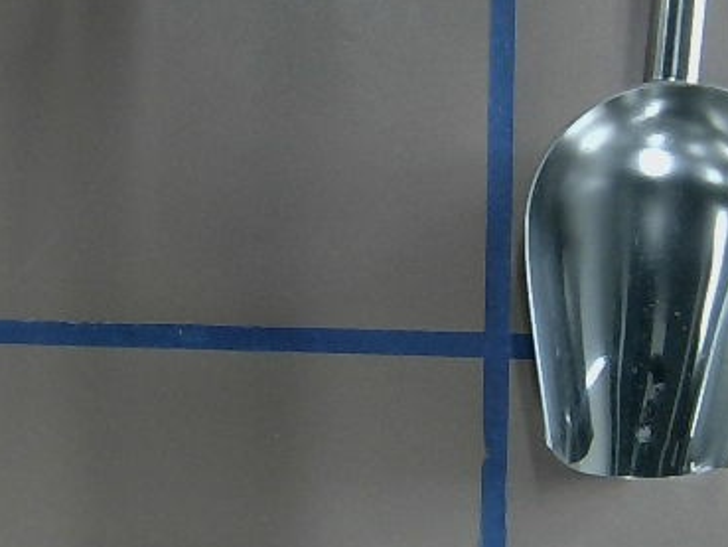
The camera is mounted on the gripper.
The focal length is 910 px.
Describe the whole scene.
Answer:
A shiny metal scoop lies at the right side of a plain grey-brown surface, partly cut off by the edge of the photo. Two blue strips cross on the surface, and the scoop covers part of one of them. The rest of the surface is empty.
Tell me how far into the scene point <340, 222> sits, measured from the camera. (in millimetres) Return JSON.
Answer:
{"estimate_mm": 370}
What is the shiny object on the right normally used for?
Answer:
It is normally used for scooping up loose things such as ice, flour or grain.
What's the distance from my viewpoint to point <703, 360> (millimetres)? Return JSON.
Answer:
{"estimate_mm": 339}
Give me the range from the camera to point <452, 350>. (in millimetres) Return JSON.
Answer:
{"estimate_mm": 367}
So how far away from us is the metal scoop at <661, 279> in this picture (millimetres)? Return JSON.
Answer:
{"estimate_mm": 336}
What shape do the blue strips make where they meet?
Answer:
They form a cross where they meet.
